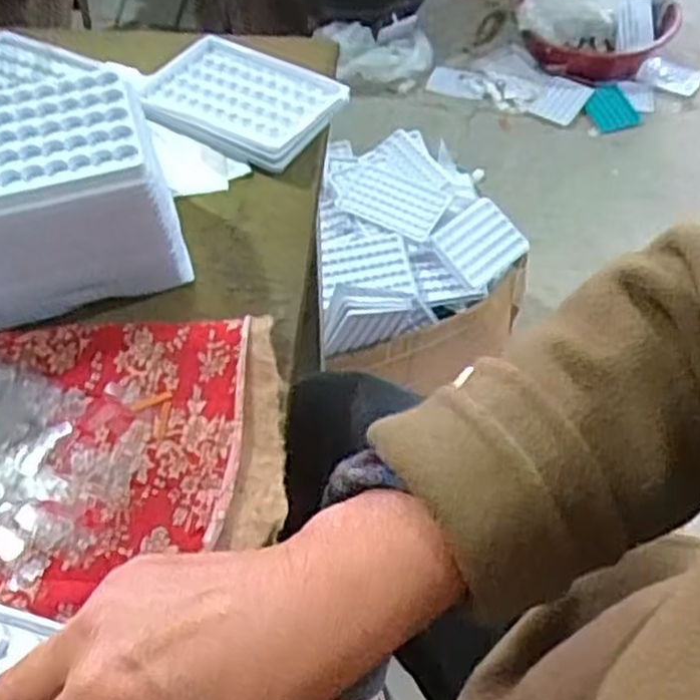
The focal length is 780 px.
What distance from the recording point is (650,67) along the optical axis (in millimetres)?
1681

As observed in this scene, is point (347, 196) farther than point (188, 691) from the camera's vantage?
Yes

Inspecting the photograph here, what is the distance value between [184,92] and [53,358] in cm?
23.8

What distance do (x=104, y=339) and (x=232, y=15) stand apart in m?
1.391

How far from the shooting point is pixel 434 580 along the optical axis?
0.267m

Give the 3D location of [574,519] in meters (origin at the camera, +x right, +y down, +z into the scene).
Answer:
(0.078, 0.059, 0.273)

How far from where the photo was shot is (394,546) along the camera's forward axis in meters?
0.268

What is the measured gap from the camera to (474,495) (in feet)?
0.874

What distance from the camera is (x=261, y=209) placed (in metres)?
0.511

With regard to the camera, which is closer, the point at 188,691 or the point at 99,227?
the point at 188,691

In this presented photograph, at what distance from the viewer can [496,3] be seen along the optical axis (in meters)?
1.910

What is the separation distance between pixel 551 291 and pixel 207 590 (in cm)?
120.5

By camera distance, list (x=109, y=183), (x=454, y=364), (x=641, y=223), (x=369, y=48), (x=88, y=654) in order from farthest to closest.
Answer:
1. (x=369, y=48)
2. (x=641, y=223)
3. (x=454, y=364)
4. (x=109, y=183)
5. (x=88, y=654)

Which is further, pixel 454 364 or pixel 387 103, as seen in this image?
pixel 387 103

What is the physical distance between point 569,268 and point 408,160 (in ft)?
1.608

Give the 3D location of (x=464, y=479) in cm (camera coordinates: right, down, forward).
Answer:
(3.9, 4.4, 26.8)

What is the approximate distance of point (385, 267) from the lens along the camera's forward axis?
3.169 feet

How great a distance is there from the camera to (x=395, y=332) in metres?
0.951

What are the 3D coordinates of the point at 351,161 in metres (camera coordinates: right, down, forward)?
(0.002, -0.262, 1.091)

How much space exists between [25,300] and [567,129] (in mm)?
1423

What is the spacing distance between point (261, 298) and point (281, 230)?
59 mm

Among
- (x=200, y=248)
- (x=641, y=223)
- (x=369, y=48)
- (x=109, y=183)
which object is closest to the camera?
(x=109, y=183)

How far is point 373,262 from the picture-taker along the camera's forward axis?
0.967 meters
